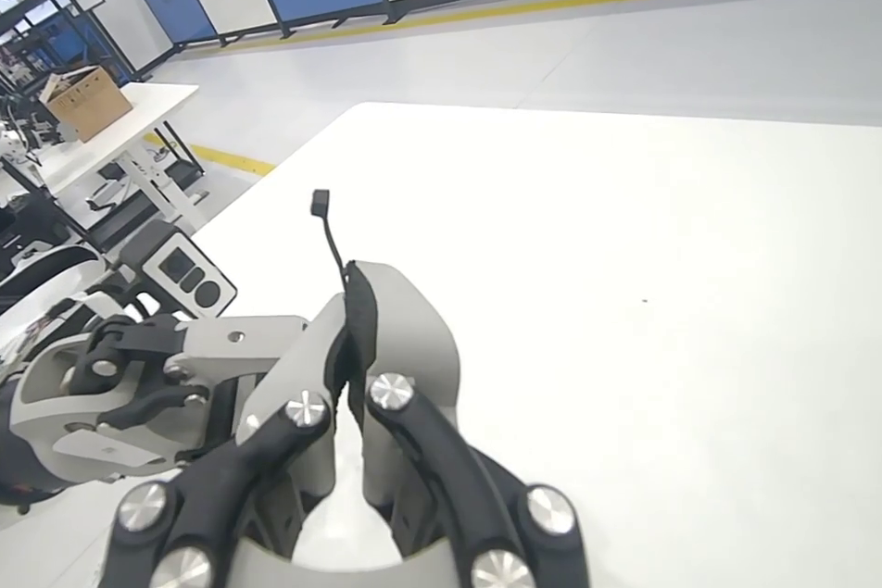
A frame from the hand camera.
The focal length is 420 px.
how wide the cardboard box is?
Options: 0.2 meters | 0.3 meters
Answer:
0.2 meters
